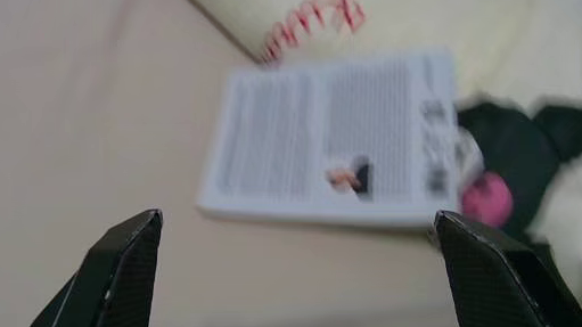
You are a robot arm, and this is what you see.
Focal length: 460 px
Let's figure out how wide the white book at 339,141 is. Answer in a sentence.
The span of the white book at 339,141 from edge to edge is 20.2 cm.

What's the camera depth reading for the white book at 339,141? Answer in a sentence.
The distance from the camera to the white book at 339,141 comes out to 38.1 cm.

